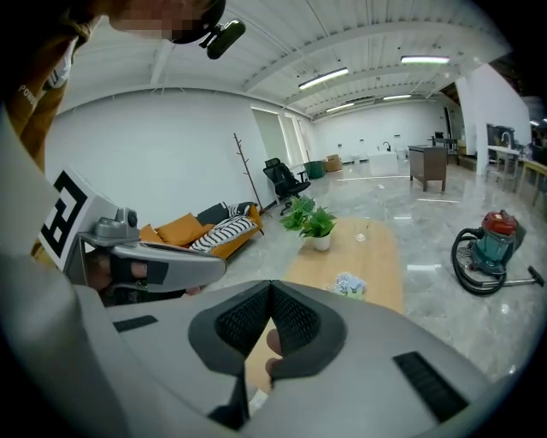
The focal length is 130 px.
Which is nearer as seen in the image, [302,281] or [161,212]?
[302,281]

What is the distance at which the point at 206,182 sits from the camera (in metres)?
1.900

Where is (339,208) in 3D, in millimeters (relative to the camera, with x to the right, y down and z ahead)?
(1115, -148, 1999)

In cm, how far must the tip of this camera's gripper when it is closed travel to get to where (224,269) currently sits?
5.2

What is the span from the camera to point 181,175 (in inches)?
62.88

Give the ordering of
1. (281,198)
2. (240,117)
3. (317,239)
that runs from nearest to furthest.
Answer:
(317,239) → (240,117) → (281,198)

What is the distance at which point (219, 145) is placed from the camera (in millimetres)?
2040

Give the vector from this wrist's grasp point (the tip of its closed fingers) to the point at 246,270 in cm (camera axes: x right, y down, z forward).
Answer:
(-28.4, 54.9, 127.4)

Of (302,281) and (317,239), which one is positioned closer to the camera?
(302,281)

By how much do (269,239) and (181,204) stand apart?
4.454 feet

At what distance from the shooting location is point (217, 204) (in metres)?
2.059

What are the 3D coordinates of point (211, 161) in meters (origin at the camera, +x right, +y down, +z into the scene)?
(-1.020, -0.939, 1.954)

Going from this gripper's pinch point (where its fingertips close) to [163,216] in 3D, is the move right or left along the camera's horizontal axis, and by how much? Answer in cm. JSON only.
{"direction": "left", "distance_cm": 142.7}

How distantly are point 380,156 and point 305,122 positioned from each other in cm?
371.7

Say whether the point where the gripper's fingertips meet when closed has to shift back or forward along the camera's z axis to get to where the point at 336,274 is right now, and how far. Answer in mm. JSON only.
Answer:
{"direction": "forward", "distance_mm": 394}

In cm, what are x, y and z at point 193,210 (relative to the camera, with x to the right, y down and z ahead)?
(-116.8, -10.7, 174.3)

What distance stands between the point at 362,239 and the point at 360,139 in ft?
20.063

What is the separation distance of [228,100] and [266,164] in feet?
5.394

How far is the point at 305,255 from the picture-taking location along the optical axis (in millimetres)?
672

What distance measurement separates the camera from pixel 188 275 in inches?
3.94

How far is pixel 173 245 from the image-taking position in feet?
4.019

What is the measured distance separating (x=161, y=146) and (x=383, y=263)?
98.26 inches

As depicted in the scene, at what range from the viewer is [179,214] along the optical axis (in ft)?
5.209

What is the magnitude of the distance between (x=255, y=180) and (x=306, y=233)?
91.89 inches

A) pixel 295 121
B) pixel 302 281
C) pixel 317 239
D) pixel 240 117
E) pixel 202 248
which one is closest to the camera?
pixel 302 281

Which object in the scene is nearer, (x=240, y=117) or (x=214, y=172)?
(x=214, y=172)

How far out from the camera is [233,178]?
2301 millimetres
